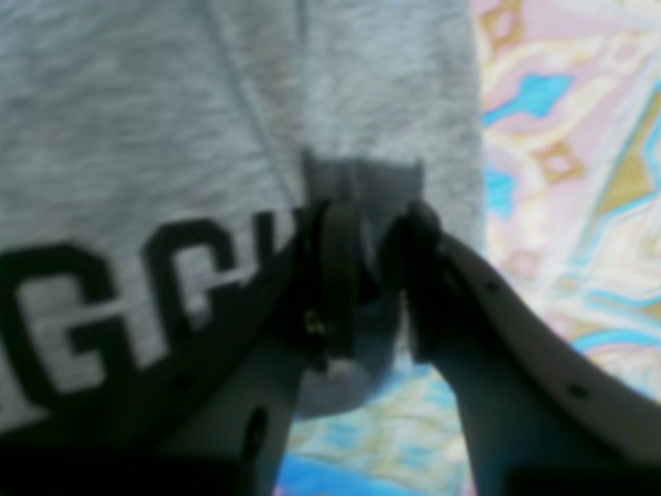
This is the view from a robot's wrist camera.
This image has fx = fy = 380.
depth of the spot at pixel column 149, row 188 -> 10.7 cm.
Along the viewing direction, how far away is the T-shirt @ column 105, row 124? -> 10.6 cm.
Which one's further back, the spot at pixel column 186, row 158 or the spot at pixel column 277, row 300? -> The spot at pixel column 186, row 158.
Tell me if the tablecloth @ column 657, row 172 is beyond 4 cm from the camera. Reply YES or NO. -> YES.
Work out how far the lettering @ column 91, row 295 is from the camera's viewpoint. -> 11.6 cm.
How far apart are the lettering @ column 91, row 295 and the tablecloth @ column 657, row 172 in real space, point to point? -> 16.4 cm.
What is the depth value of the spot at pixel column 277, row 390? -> 8.1 cm.
